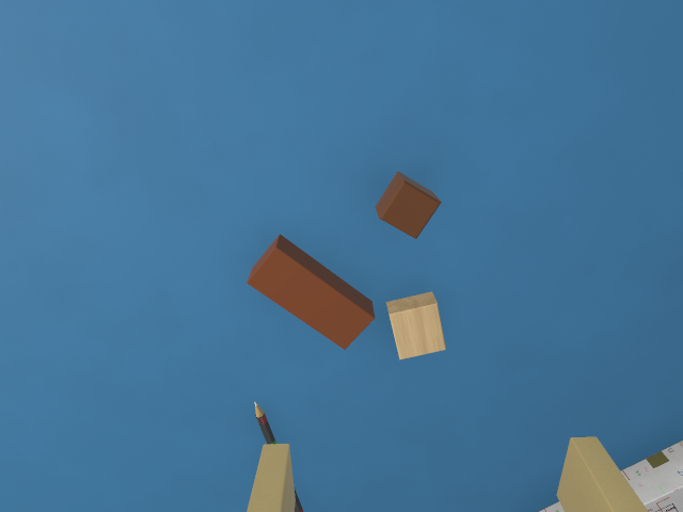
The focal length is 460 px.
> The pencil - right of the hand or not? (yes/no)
no
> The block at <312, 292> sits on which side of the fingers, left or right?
left
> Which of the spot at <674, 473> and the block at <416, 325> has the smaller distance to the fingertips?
the block at <416, 325>
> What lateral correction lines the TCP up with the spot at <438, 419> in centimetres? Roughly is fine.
5 centimetres right
